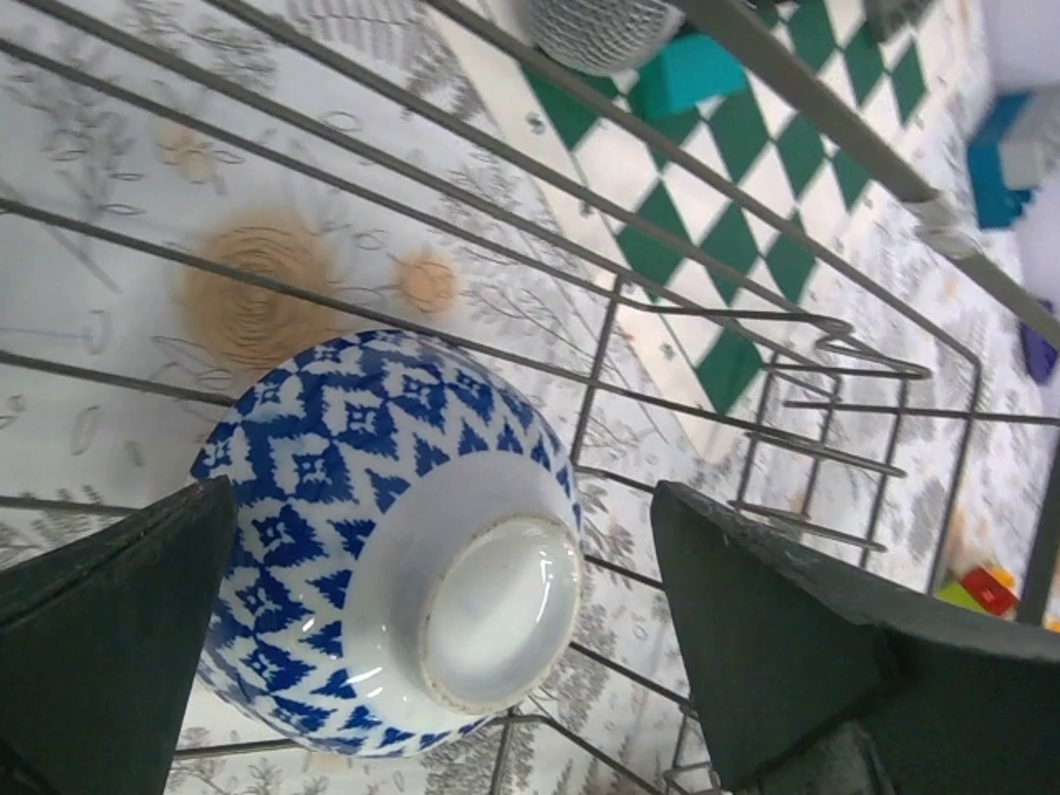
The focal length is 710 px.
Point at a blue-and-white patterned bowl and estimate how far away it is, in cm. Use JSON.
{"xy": [398, 530], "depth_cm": 13.8}
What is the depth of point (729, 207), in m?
0.314
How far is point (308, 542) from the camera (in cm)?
13.6
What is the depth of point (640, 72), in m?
0.268
